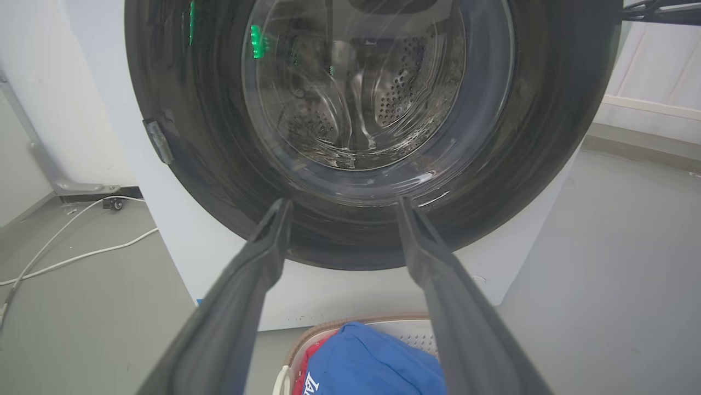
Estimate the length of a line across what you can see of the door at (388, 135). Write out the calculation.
Actual size: about 48.3 cm
Edge pixels: (149, 135), (584, 135)
Apparent size = 584 - 149 = 435 px
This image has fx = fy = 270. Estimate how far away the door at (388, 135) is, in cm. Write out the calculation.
Distance = focal length * actual size / apparent size = 270 * 48.3 / 435 = 30.0 cm
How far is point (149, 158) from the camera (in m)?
0.312
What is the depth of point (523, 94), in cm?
30.1
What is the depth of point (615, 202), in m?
0.948
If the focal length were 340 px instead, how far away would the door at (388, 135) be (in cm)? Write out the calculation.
Distance = focal length * actual size / apparent size = 340 * 48.3 / 435 = 37.8 cm
